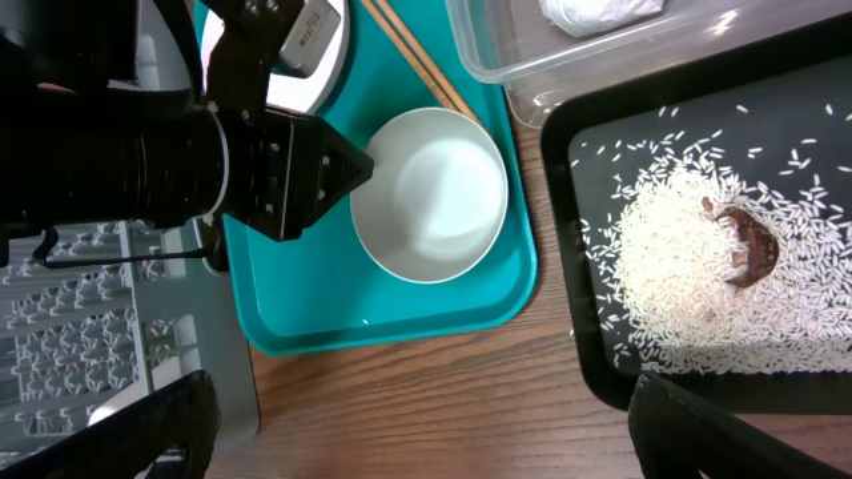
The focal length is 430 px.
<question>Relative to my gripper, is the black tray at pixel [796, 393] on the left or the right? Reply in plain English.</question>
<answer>Relative to the gripper, the black tray at pixel [796, 393] is on the right.</answer>
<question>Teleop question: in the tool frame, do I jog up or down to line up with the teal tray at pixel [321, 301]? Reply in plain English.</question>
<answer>In gripper coordinates, the vertical direction toward the teal tray at pixel [321, 301] is down.</answer>
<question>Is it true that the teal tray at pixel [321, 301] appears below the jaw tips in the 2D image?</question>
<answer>No.</answer>
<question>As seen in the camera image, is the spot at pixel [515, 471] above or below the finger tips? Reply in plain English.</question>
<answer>In the camera image, the spot at pixel [515, 471] is below the finger tips.</answer>
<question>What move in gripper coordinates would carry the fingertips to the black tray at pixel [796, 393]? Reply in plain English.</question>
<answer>The TCP reaches the black tray at pixel [796, 393] after a tool-frame translation of 20.4 cm right, 10.3 cm down and 10.7 cm forward.</answer>
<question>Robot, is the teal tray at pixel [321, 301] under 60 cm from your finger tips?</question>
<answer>Yes</answer>
